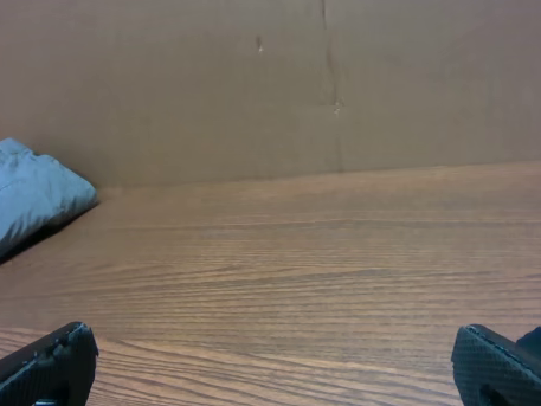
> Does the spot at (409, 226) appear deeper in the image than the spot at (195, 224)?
nope
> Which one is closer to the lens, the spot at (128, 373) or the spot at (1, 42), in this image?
the spot at (128, 373)
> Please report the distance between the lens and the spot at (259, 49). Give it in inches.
22.5 inches
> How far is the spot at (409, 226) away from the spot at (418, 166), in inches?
7.0 inches
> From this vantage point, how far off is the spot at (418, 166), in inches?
23.5 inches
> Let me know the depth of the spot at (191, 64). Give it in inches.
23.9 inches
